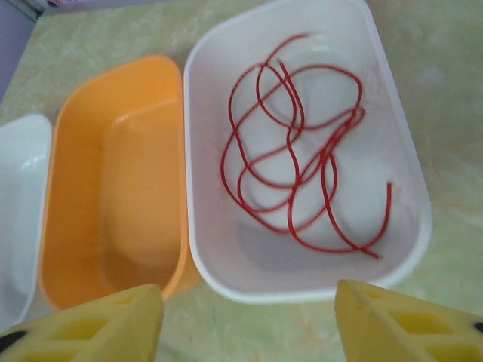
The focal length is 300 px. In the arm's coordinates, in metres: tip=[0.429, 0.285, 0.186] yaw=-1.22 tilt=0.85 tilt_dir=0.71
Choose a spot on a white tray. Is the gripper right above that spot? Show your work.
White tray: pixel (207, 256)
Going straight down, the gripper lands at: (310, 290)
Error right in the image ≈ -0.077 m
Error up in the image ≈ 0.025 m
Image right, in the arm's axes = (cos(yaw), sin(yaw)) = (cos(-1.22), sin(-1.22)) = (0.344, -0.939)
Image up, in the arm's axes = (-sin(yaw), cos(yaw)) = (0.939, 0.344)
Move = error right * image right + error up * image up = -0.077 * (0.344, -0.939) + 0.025 * (0.939, 0.344) = (-0.003, 0.081) m
Goal = tip + move = (0.429, 0.285) + (-0.003, 0.081) = (0.426, 0.366) m
Distance to move = sqrt((-0.003)^2 + 0.081^2) = 0.081 m
Lined up (within 0.02 m)? 0.081 >= 0.02, so no
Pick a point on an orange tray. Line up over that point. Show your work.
Orange tray: pixel (106, 188)
Going straight down, the gripper lands at: (310, 290)
Error right in the image ≈ -0.242 m
Error up in the image ≈ 0.115 m
Image right, in the arm's axes = (cos(yaw), sin(yaw)) = (cos(-1.22), sin(-1.22)) = (0.344, -0.939)
Image up, in the arm's axes = (-sin(yaw), cos(yaw)) = (0.939, 0.344)
Move = error right * image right + error up * image up = -0.242 * (0.344, -0.939) + 0.115 * (0.939, 0.344) = (0.025, 0.267) m
Goal = tip + move = (0.429, 0.285) + (0.025, 0.267) = (0.454, 0.552) m
Distance to move = sqrt(0.025^2 + 0.267^2) = 0.268 m
Lined up before the move (within 0.02 m)? 0.268 >= 0.02, so no
